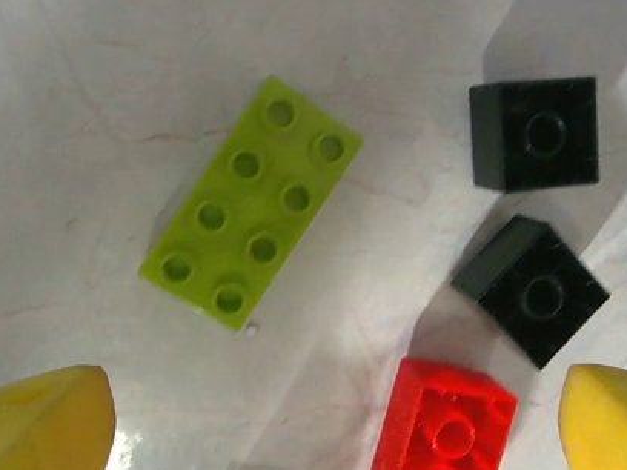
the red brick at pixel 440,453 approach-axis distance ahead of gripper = 2.1 in
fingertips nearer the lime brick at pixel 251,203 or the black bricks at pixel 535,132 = The lime brick
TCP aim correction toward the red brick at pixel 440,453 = Right by 1.2 in, then down by 3.1 in
